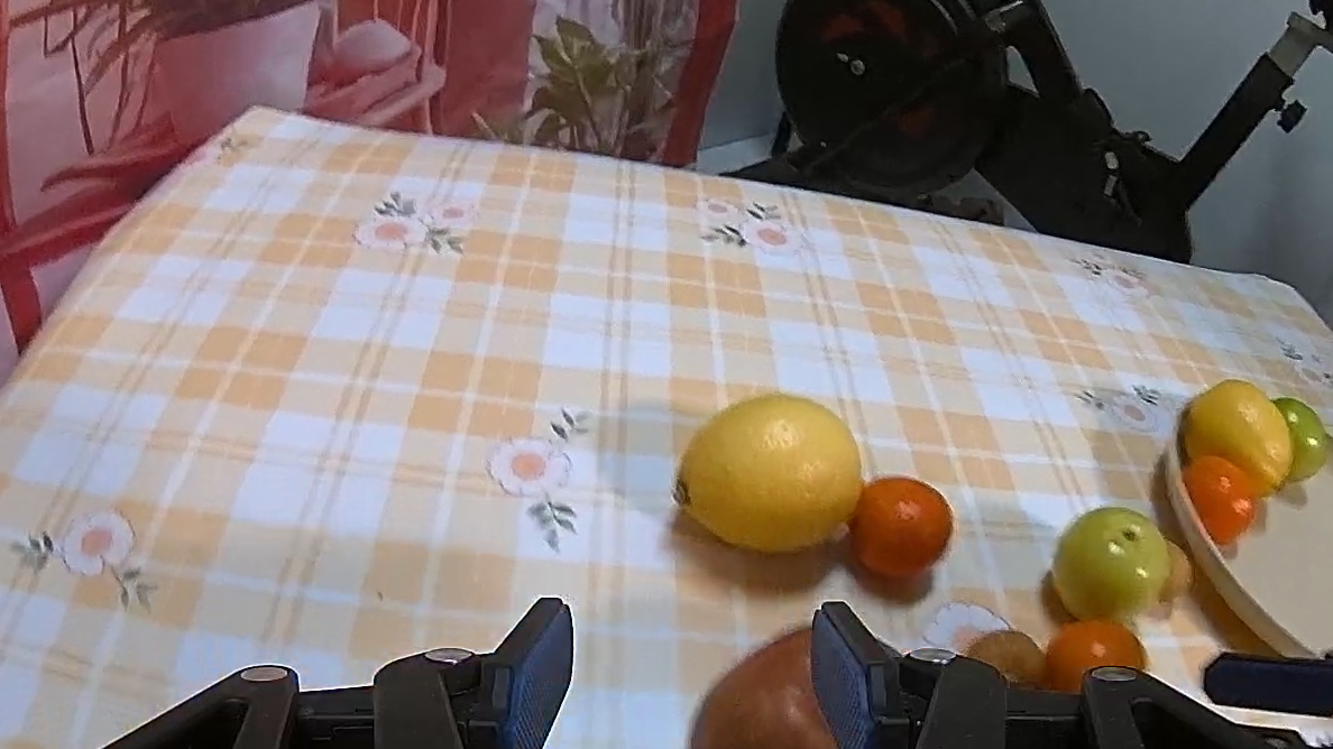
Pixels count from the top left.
What width must the gripper clear to close on the lemon @ (770,473)? Roughly is fine. 62 millimetres
Measure the lemon @ (770,473) to the small orange @ (901,524), straight line. Roughly is fine. 53 millimetres
